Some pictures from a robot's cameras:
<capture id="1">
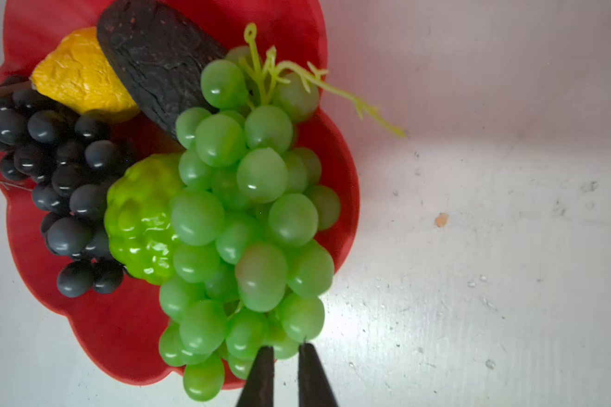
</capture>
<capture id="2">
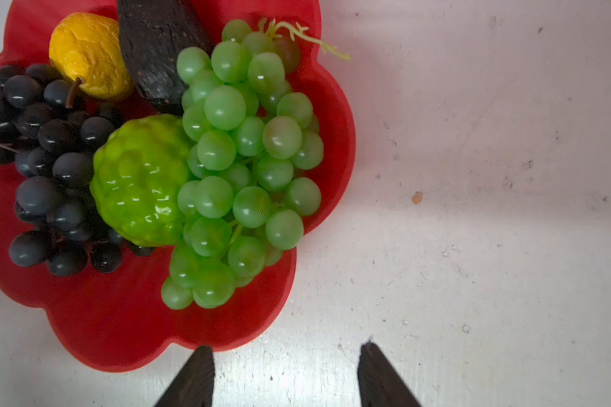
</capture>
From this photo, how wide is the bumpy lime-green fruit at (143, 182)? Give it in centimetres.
4.6 cm
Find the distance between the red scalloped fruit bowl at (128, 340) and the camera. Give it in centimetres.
18.5 cm
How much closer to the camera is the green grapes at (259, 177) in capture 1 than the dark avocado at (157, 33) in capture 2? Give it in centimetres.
6.4 cm
